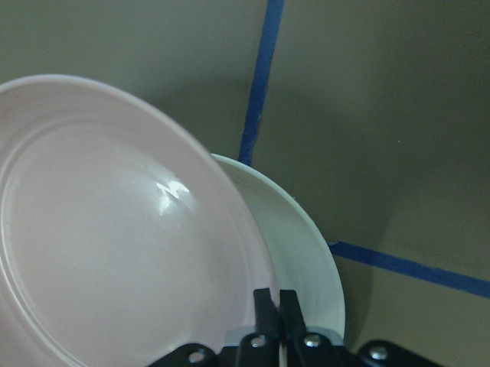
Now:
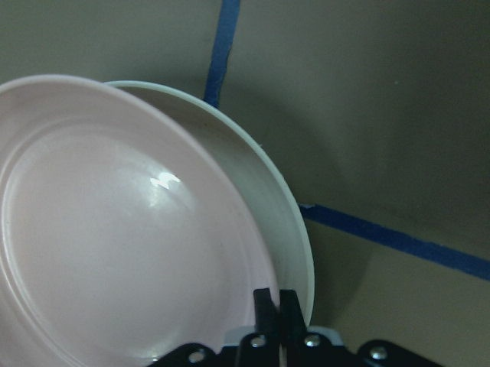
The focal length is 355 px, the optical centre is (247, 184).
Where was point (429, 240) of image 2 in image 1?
[436, 267]
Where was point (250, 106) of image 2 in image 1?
[279, 162]
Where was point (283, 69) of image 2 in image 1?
[306, 131]
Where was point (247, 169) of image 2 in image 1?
[283, 215]
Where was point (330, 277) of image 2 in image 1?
[354, 303]
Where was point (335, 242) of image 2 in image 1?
[357, 272]
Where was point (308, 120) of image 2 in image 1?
[329, 172]
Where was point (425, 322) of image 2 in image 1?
[438, 337]
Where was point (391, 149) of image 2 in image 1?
[399, 193]
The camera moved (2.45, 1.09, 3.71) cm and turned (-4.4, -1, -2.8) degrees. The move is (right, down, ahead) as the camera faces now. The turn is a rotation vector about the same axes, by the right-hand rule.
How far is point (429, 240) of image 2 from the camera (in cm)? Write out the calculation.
In image 1: (436, 267)
Lens distortion: small
Without the rotation = (436, 267) rotated by (4.4, 1, 2.8) degrees = (437, 249)
Shift in y = 249 - 240 = 9 px, too small to triangulate
Estimated depth ≈ 17.8 cm
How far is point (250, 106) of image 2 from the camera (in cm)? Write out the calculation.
In image 1: (279, 162)
Lens distortion: small
Without the rotation = (279, 162) rotated by (4.4, 1, 2.8) degrees = (287, 136)
Shift in x = 287 - 250 = 37 px
Pixels from centre = 287 - 247 = 40 px
Depth = (focal length * move right - pixels from centre * move ahead) / shift = (355 * 2.45 - 40 * 3.71) / 37 = (869.75 - 148.4) / 37 = 721.35 / 37 = 19.5 cm
